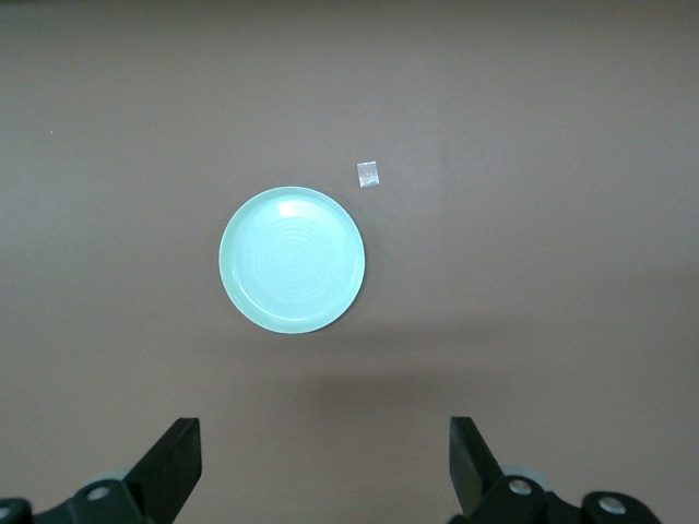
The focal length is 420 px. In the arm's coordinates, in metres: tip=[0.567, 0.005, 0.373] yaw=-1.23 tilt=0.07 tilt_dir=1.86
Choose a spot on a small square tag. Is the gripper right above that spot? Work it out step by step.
Small square tag: pixel (369, 173)
Where the gripper would land: (366, 289)
Error right in the picture: about 0.008 m
Error up in the picture: about 0.147 m
Picture right, in the arm's axes = (cos(yaw), sin(yaw)) = (cos(-1.23), sin(-1.23)) = (0.334, -0.942)
Picture up, in the arm's axes = (-sin(yaw), cos(yaw)) = (0.942, 0.334)
Move = error right * picture right + error up * picture up = 0.008 * (0.334, -0.942) + 0.147 * (0.942, 0.334) = (0.141, 0.042) m
New position = tip + move = (0.567, 0.005) + (0.141, 0.042) = (0.708, 0.047) m
Length of the move = sqrt(0.141^2 + 0.042^2) = 0.147 m
Lined up (within 0.02 m)? 0.147 >= 0.02, so no
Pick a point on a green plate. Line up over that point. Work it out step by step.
Green plate: pixel (292, 260)
Where the gripper would land: (366, 289)
Error right in the picture: about -0.093 m
Error up in the picture: about 0.039 m
Picture right, in the arm's axes = (cos(yaw), sin(yaw)) = (cos(-1.23), sin(-1.23)) = (0.334, -0.942)
Picture up, in the arm's axes = (-sin(yaw), cos(yaw)) = (0.942, 0.334)
Move = error right * picture right + error up * picture up = -0.093 * (0.334, -0.942) + 0.039 * (0.942, 0.334) = (0.006, 0.101) m
New position = tip + move = (0.567, 0.005) + (0.006, 0.101) = (0.573, 0.106) m
Length of the move = sqrt(0.006^2 + 0.101^2) = 0.101 m
Lined up before moving (within 0.02 m)? 0.101 >= 0.02, so no
